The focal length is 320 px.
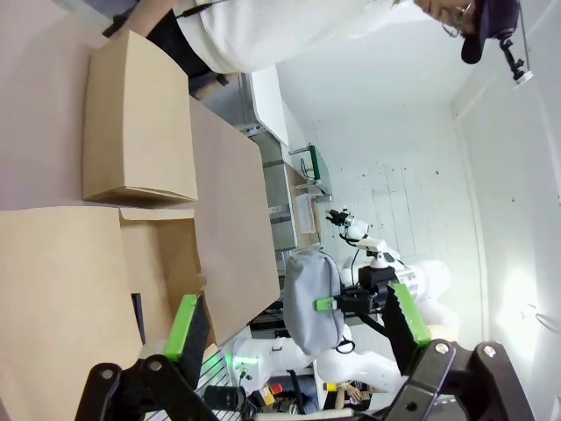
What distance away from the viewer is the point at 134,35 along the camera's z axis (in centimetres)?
38.4

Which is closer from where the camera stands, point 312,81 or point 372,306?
point 372,306

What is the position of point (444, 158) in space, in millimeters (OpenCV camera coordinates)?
(1773, -613, 3078)

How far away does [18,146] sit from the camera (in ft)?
0.916

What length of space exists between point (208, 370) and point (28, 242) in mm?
770

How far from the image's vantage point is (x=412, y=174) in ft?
10.460

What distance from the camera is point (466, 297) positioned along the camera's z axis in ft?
9.377

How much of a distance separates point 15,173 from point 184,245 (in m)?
0.309

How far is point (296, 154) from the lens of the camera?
7.199 ft

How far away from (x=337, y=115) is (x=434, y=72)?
3.879 feet

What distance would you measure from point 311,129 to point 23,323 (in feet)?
11.910

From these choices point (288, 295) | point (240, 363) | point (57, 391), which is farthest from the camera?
point (240, 363)

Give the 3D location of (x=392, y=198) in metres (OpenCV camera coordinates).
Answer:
(1.192, -0.176, 3.243)

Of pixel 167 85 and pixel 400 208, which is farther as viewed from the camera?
pixel 400 208

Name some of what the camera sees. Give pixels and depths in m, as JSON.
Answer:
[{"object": "open box", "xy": [61, 290], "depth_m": 0.241}]

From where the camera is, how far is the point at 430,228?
3074 mm

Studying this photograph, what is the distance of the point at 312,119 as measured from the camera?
346.2cm

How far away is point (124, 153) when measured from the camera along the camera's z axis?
35.9 centimetres
